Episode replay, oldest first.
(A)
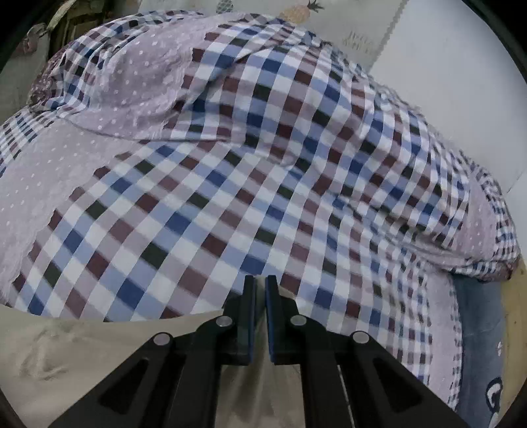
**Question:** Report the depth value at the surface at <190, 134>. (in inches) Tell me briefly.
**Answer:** Maybe 11.6 inches.

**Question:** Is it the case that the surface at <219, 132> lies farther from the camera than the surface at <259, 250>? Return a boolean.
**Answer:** True

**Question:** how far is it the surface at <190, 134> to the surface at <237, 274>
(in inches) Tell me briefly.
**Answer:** 9.3 inches or so.

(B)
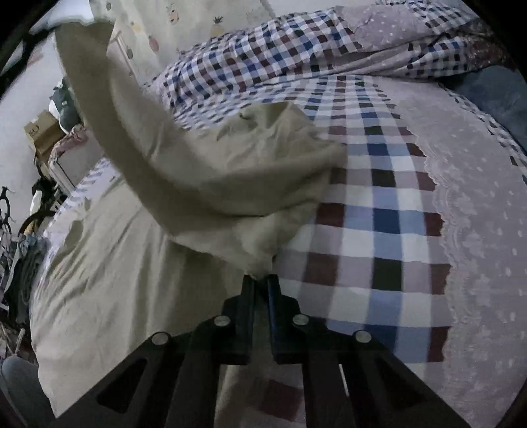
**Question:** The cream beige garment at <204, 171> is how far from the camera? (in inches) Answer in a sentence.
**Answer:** The camera is 5.9 inches from the cream beige garment at <204, 171>.

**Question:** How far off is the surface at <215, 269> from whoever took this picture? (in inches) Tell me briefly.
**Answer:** 6.1 inches from the camera.

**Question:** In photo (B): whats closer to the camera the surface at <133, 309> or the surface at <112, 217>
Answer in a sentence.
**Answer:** It looks like the surface at <133, 309> is nearer.

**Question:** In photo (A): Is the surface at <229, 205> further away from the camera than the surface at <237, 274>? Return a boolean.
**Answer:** True

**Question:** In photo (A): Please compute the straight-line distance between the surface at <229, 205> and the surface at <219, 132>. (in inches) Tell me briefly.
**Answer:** Straight line: 5.4 inches.

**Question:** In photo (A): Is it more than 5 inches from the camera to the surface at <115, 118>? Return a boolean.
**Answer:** True

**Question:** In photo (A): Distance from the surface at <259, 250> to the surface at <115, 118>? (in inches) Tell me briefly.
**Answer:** Somewhere around 13.6 inches.

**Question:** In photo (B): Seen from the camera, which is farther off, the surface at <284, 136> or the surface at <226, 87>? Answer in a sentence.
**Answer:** My answer is the surface at <226, 87>.

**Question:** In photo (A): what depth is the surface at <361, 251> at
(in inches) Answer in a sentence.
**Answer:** It's 12.3 inches away.

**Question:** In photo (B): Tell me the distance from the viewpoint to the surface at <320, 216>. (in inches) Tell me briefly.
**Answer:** 6.6 inches or so.

